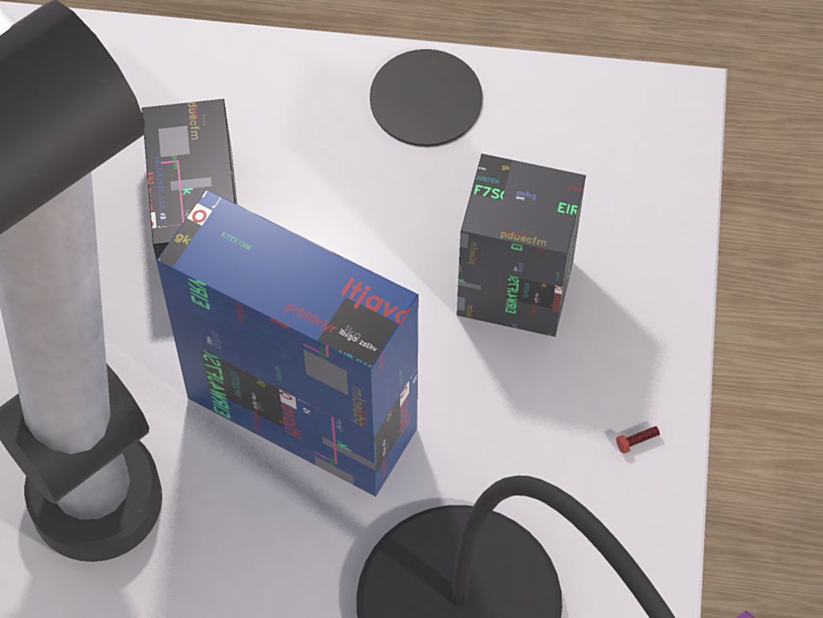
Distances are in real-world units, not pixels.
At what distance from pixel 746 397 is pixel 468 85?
0.82 metres

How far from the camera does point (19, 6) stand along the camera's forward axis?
1691mm

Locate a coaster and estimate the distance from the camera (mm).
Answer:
[426, 97], 1645 mm

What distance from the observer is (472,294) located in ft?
4.99

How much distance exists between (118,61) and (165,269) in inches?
14.89

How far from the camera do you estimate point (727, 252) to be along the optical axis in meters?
2.44

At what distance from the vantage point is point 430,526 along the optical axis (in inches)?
57.53

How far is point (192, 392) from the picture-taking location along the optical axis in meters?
1.51

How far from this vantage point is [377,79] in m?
1.65

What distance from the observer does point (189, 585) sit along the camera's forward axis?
1.46 meters

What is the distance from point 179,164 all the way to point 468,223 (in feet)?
0.77

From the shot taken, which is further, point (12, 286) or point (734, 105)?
point (734, 105)

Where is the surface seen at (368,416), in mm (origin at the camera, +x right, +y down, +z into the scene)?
(-29, 72, 1368)

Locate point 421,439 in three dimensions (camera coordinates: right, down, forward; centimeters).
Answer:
(0.7, 9.7, 151.2)

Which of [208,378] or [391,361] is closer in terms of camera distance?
[391,361]

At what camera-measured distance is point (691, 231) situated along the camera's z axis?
1593 millimetres

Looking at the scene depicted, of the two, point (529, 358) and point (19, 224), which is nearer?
point (19, 224)

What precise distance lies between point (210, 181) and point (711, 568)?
3.125 feet
